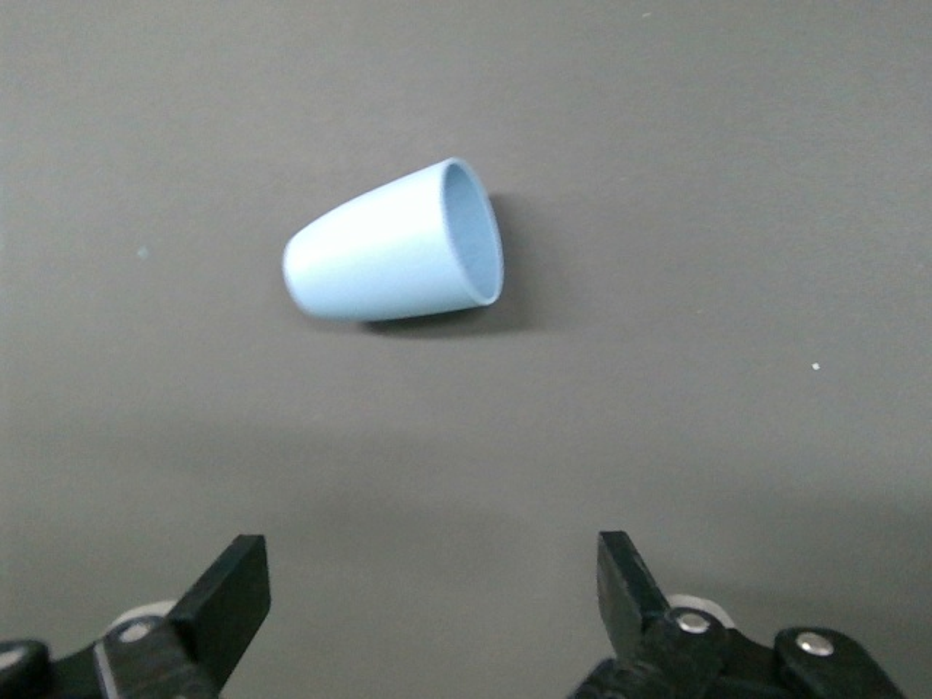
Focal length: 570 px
- What distance is the cup seen at (412, 248) from the robot's fingertips? Use centimeters. Round it.
- 15 cm
